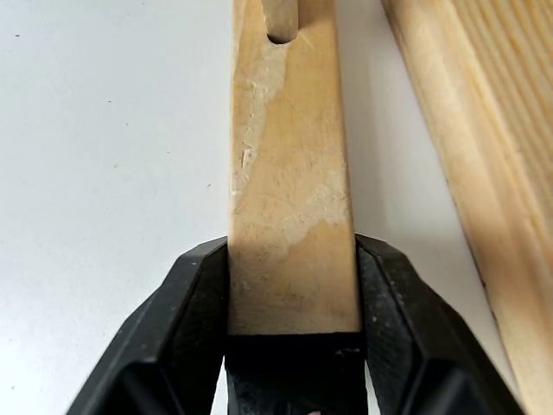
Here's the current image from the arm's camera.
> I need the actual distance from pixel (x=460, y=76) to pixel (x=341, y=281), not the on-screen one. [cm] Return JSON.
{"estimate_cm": 7.9}
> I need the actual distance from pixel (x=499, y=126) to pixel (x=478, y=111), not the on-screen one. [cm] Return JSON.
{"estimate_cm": 0.9}
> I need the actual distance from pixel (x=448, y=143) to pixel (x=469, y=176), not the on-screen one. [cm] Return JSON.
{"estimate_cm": 1.6}
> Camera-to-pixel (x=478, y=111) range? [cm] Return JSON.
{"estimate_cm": 8.3}
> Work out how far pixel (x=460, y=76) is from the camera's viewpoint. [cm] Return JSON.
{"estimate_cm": 8.7}
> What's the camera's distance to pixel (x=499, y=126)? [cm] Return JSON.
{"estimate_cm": 7.8}
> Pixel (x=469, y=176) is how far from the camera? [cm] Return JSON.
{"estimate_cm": 9.4}
